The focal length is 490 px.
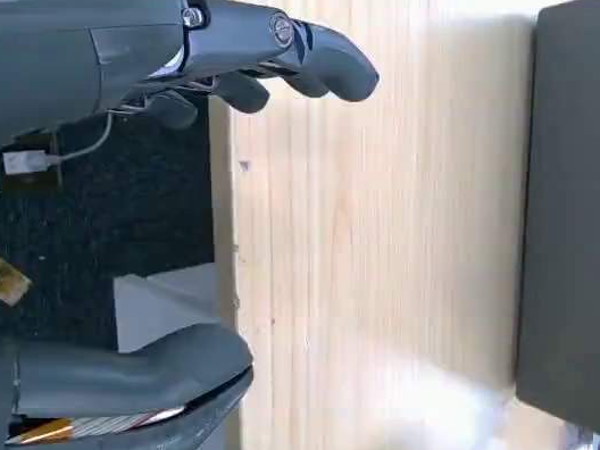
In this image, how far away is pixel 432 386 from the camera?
0.372m

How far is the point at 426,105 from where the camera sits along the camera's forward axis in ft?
1.084

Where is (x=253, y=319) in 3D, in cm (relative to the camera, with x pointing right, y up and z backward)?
(-2.3, -4.7, -24.1)

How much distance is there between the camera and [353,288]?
0.295 metres

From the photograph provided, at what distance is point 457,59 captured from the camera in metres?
0.352

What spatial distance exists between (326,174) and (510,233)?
242 mm

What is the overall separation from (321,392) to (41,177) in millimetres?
730

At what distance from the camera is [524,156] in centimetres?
44.4

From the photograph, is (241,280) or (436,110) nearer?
(241,280)

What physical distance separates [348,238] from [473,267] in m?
0.158

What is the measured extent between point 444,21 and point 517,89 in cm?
12.1

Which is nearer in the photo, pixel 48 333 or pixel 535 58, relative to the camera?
pixel 535 58

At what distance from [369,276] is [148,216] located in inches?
30.01

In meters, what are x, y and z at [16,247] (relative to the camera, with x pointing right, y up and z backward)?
(-0.489, -0.039, -0.799)

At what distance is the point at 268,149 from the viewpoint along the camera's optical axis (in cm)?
23.8

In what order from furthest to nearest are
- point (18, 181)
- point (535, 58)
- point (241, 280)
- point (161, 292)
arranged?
point (18, 181)
point (535, 58)
point (161, 292)
point (241, 280)

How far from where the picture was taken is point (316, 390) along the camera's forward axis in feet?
0.916

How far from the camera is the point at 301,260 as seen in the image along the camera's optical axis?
10.28 inches

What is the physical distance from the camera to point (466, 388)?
410 mm

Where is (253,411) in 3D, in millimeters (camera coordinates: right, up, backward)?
(-24, -94, -246)

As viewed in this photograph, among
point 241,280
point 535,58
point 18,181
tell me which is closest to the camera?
point 241,280

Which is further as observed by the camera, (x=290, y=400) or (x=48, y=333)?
(x=48, y=333)

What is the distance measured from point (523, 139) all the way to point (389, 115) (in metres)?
0.195
